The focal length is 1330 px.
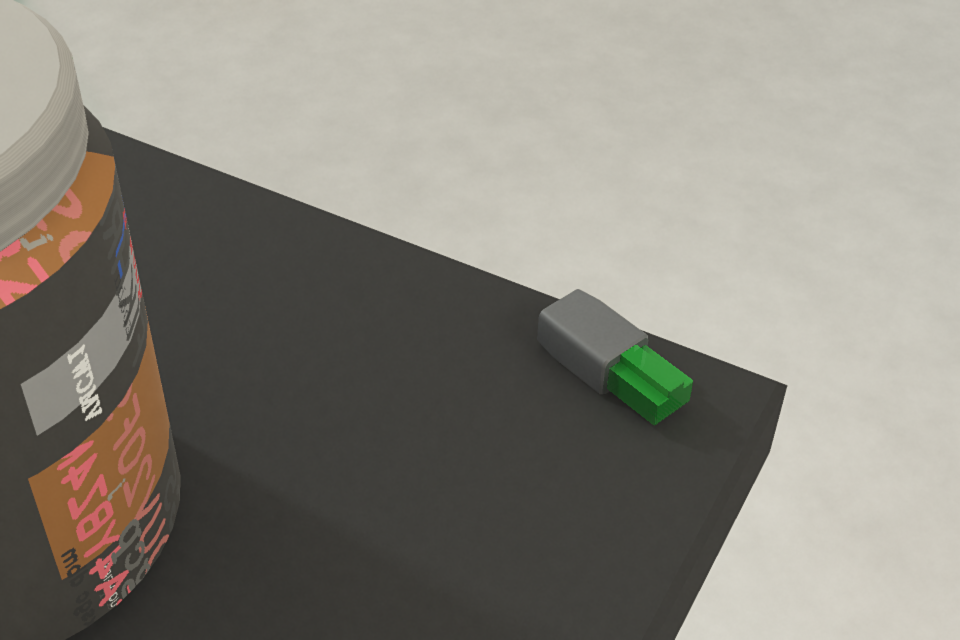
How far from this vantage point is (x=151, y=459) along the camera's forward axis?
0.25 m

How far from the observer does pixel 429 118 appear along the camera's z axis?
175.4 cm

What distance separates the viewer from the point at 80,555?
0.777 feet

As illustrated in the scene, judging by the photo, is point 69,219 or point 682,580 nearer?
point 69,219

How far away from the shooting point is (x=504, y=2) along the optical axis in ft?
6.46

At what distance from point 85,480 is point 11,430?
0.074ft

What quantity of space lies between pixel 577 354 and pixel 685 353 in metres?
0.03

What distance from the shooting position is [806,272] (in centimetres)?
154.9

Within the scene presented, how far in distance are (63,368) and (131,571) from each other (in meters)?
0.06

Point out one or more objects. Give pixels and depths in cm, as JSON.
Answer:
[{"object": "plug", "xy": [612, 355], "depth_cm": 29.6}]

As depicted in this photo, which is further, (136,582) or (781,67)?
(781,67)

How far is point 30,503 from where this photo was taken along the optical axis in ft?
0.72

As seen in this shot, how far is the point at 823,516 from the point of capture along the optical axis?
4.239ft

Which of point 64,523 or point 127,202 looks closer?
point 64,523

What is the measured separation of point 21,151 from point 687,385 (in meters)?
0.16

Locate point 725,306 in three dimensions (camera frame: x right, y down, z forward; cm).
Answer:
(27.8, -1.5, 150.5)

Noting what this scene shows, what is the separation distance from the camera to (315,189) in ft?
5.38

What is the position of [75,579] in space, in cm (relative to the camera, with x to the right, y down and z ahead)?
(-7.3, 4.7, 23.9)
